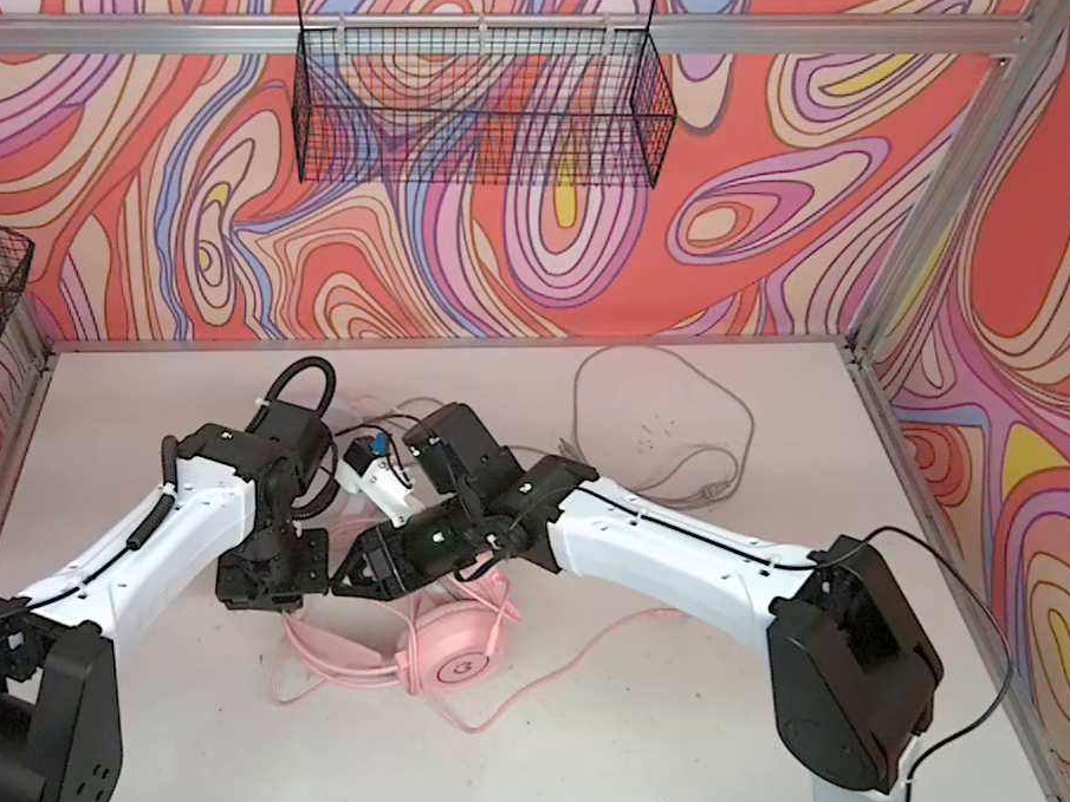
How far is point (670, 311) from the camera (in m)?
1.249
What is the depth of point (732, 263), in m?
1.197
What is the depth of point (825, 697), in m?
0.492
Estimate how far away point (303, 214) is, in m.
1.127
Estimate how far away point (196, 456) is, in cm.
63.1
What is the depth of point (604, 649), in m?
0.952
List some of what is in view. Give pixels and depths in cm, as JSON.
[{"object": "grey white headphone cable", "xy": [751, 437], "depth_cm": 114.1}]
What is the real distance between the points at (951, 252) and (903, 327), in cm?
13.8
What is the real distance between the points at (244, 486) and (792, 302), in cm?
96.2
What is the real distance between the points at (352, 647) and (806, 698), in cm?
41.2
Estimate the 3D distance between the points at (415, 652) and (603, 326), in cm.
66.5
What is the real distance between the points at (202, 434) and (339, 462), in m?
0.168
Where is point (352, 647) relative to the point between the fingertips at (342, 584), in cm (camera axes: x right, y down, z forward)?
1.3, 5.2, -3.8
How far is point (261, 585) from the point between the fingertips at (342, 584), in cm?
9.5
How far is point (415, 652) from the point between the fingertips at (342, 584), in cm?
10.5
